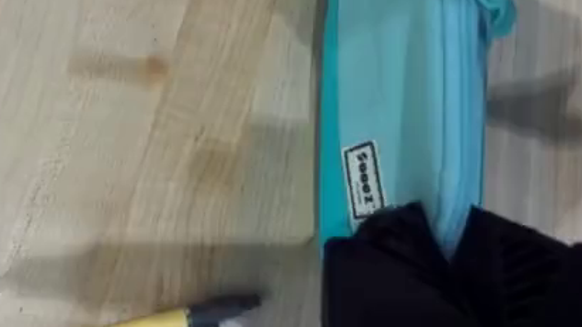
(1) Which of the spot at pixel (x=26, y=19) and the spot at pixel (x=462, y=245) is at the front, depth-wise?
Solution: spot at pixel (x=462, y=245)
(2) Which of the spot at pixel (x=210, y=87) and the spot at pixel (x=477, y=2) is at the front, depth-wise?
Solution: spot at pixel (x=477, y=2)
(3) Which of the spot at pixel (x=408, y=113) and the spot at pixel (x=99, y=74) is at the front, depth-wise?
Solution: spot at pixel (x=408, y=113)
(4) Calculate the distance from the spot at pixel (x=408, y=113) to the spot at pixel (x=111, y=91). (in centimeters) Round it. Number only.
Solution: 15
